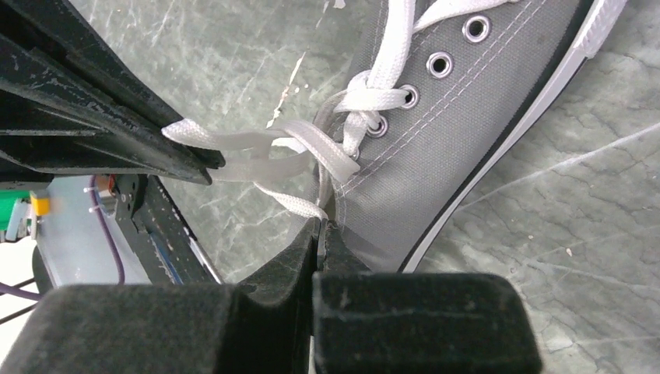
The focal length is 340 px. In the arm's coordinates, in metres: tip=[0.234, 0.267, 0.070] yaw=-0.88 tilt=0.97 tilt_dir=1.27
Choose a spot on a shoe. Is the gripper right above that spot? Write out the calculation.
Shoe: at (464, 66)
Spot straight below the gripper: (391, 208)
Error right in the picture ≈ 0.053 m
Error up in the picture ≈ 0.064 m
Picture right, in the arm's axes = (cos(yaw), sin(yaw)) = (cos(-0.88), sin(-0.88)) = (0.637, -0.771)
Picture up, in the arm's axes = (-sin(yaw), cos(yaw)) = (0.771, 0.637)
Move = error right × picture right + error up × picture up = 0.053 × (0.637, -0.771) + 0.064 × (0.771, 0.637) = (0.083, 0.000) m
New position = tip + move = (0.234, 0.267) + (0.083, 0.000) = (0.317, 0.267) m
Length of the move = √(0.083² + 0.000²) = 0.083 m
Lined up (within 0.02 m)? 0.083 ≥ 0.02, so no
